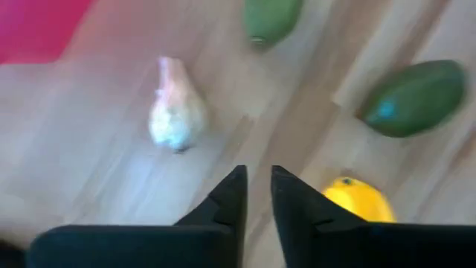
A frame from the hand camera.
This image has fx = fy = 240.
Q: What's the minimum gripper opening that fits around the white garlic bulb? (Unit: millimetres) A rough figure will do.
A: Roughly 35 millimeters
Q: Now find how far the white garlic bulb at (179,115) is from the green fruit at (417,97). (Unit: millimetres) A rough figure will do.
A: Roughly 159 millimeters
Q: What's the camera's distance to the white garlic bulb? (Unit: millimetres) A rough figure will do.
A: Roughly 155 millimeters
